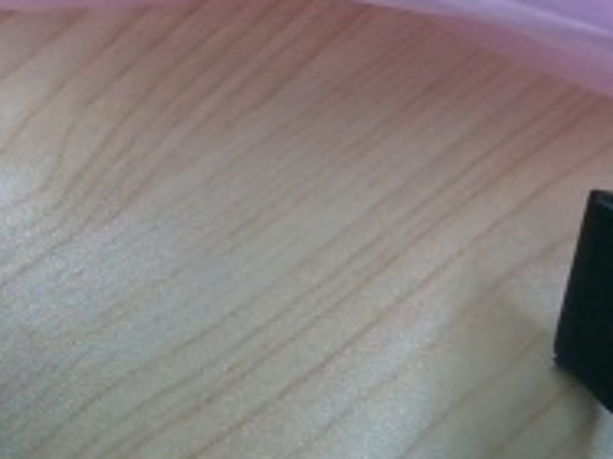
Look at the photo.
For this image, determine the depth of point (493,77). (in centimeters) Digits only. 12.4
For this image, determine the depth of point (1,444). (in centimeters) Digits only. 8.6
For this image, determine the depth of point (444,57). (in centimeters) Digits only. 12.4
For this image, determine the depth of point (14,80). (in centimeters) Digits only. 10.6
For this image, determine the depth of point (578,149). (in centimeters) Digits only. 12.2
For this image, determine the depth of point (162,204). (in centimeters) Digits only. 10.3
